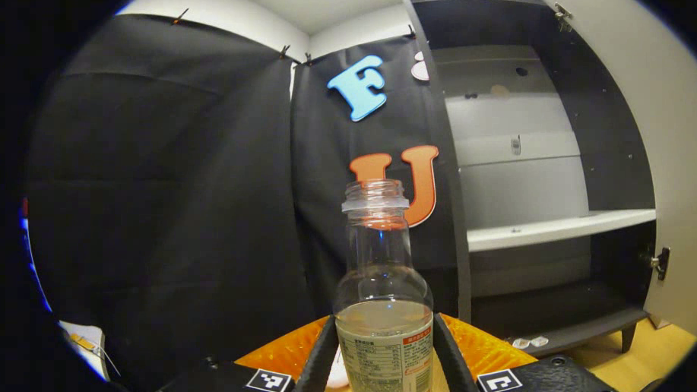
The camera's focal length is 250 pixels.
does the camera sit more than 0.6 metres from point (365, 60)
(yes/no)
Yes.
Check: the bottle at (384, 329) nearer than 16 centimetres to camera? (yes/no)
Yes.
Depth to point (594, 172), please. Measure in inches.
12.8 inches.
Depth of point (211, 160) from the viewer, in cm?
71.8 centimetres.
